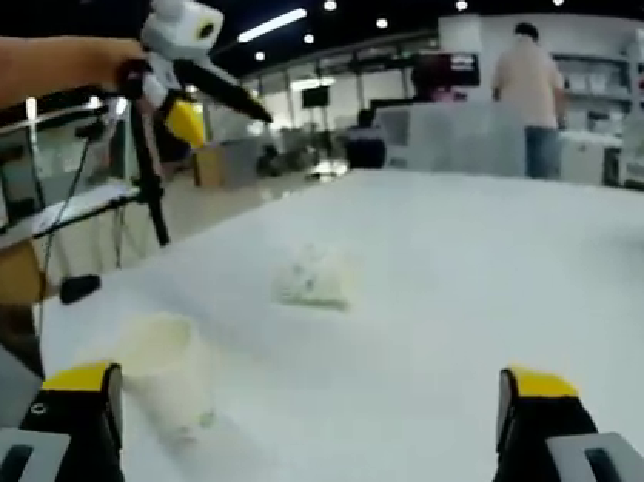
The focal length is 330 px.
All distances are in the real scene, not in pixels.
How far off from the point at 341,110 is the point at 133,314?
5787 mm

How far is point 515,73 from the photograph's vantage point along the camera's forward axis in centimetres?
173.8

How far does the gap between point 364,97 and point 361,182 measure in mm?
5002

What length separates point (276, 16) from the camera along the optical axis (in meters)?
3.975

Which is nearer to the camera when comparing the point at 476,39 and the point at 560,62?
the point at 560,62

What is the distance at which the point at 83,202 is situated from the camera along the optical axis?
0.630 m

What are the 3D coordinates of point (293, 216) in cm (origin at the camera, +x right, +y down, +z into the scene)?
(-7.0, -6.1, 80.4)

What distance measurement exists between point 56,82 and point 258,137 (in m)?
5.767

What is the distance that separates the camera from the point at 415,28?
457.3 cm

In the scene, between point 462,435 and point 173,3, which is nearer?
point 462,435

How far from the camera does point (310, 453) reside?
0.214 meters

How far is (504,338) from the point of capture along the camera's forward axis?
29.9 centimetres

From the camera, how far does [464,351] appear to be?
0.969ft

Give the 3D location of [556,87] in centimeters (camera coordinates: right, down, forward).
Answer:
(169.9, -106.6, 168.0)

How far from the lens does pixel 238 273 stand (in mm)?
534

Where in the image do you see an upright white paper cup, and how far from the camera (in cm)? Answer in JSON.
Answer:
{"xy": [167, 373], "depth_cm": 17.5}

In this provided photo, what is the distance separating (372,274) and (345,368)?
0.644 feet
